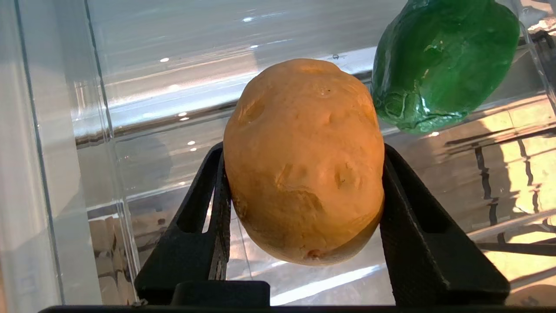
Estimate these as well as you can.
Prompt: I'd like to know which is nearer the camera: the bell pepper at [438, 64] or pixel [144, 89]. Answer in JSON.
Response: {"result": "bell pepper at [438, 64]"}

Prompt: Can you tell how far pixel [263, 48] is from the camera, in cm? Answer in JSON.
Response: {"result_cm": 23.0}

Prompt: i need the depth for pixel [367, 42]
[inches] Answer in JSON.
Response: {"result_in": 9.7}

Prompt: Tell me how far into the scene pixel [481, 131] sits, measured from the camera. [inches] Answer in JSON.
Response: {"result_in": 10.5}

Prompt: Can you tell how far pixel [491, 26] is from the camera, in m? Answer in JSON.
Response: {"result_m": 0.146}

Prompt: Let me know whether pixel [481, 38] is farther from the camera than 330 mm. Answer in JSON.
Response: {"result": false}

